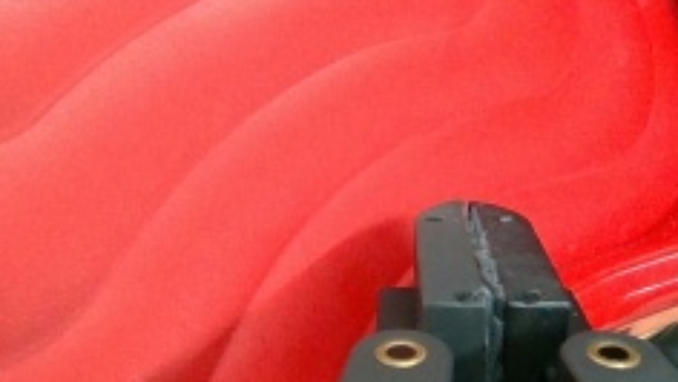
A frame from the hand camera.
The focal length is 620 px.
Which one's nearer, the surface at 596,346 or the surface at 544,182? Use a full sentence. -> In this photo, of the surface at 596,346 and the surface at 544,182, the one closer to the camera is the surface at 596,346.
Between the surface at 616,18 and the surface at 544,182, how far is it? Use a full sentence. -> As the crow flies, the surface at 544,182 to the surface at 616,18 is 5.5 cm.
Give me the range from the camera to the surface at 604,139. Use a full sentence. -> From where the picture was taken, the surface at 604,139 is about 15.0 cm away.
